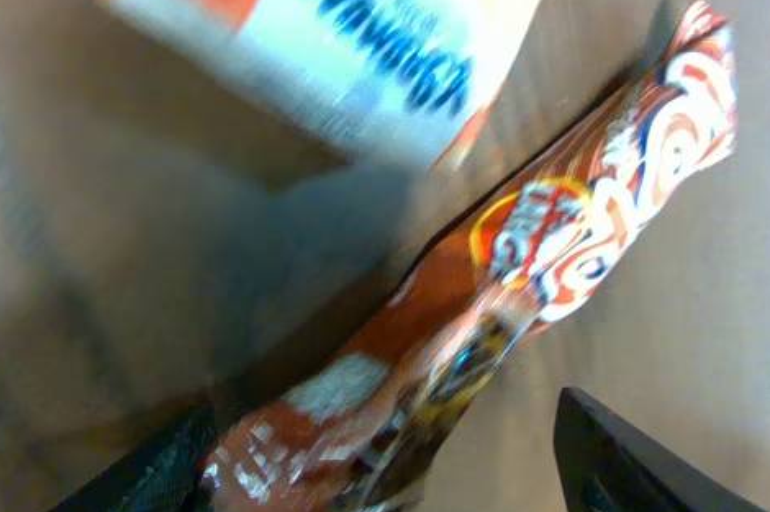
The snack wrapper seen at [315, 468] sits 11 mm from the gripper's fingertips.
